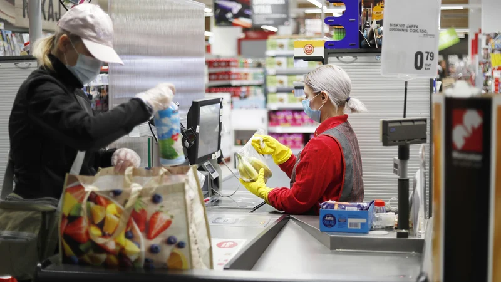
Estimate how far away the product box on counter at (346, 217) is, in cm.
229.9
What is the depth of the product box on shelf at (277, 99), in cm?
1015.6
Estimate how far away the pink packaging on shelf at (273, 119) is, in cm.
1028.1
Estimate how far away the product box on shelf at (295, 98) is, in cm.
1006.2
